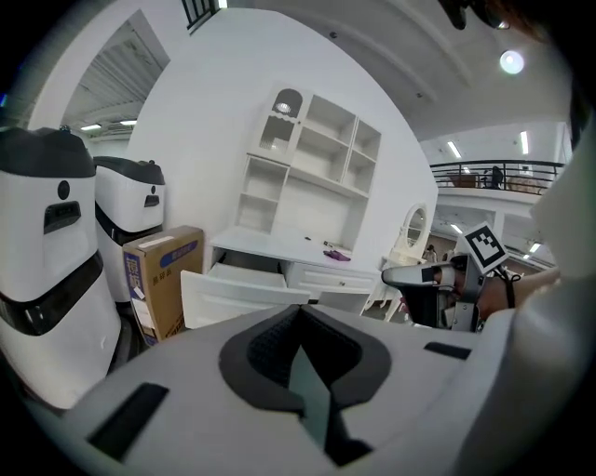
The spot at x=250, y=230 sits 986 millimetres from the camera.
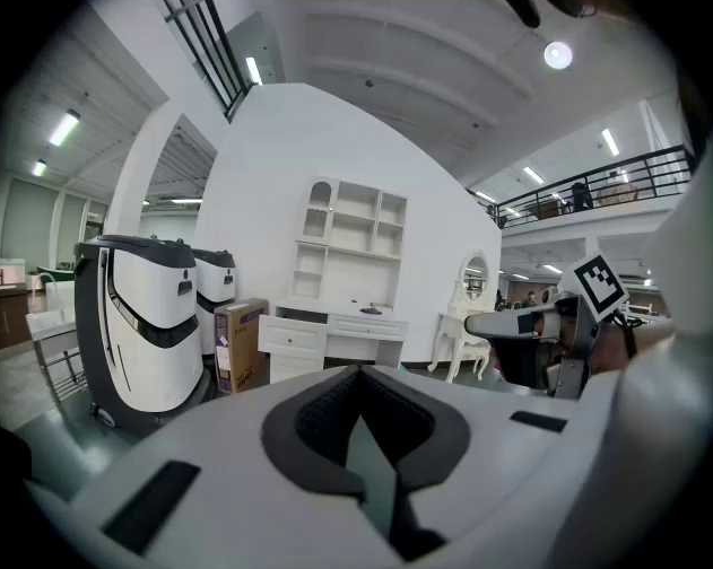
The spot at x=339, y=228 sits 1695 millimetres from the camera.
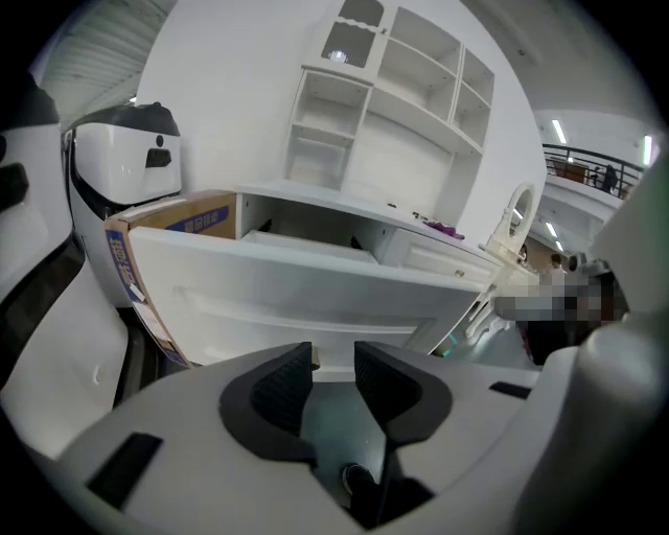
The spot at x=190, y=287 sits 113 millimetres from the camera.
